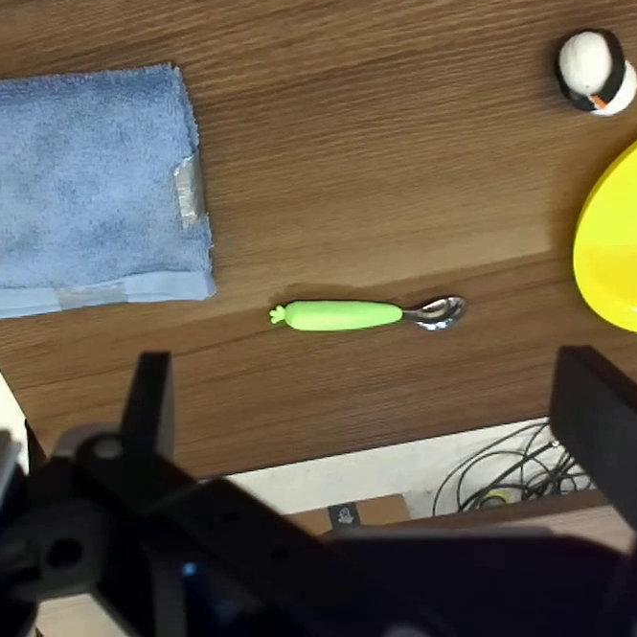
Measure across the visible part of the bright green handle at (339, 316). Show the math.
Real span ~ 10.1 cm
Edges: (270, 316), (401, 316)
Apparent span = 401 - 270 = 131 px
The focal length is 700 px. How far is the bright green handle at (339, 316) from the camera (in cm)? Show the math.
Distance from the camera = focal length * real span / apparent span = 700 * 10.1 / 131 = 54.0 cm
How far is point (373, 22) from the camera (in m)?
0.423
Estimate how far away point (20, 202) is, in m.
0.463
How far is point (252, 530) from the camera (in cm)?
8.8
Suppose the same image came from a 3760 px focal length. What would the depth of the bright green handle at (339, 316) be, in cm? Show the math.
Distance from the camera = focal length * real span / apparent span = 3760 * 10.1 / 131 = 289.9 cm
